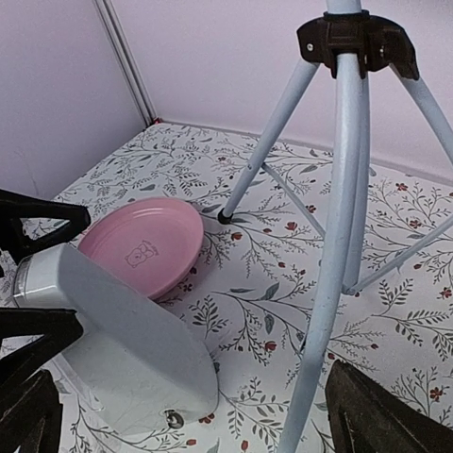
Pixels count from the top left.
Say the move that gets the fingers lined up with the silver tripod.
Right: 7.2 cm, up: 2.4 cm.
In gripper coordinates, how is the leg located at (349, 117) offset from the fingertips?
Right: 7.3 cm, up: 7.6 cm, forward: 7.7 cm.
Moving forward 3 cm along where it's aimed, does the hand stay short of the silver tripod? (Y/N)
Y.
